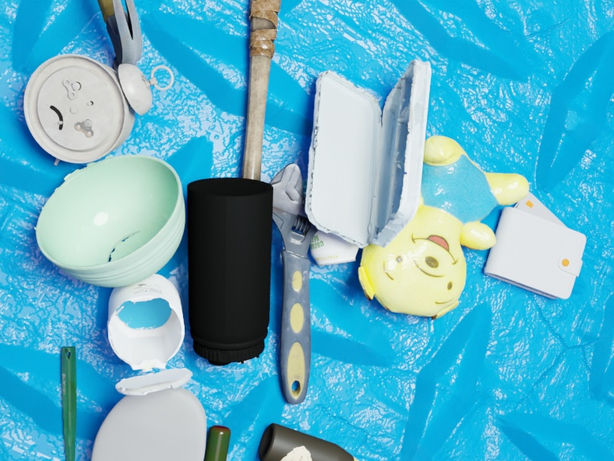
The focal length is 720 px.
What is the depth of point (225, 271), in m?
0.712
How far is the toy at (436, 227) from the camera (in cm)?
84.1
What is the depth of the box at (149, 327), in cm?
71.7
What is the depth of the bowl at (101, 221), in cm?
73.2
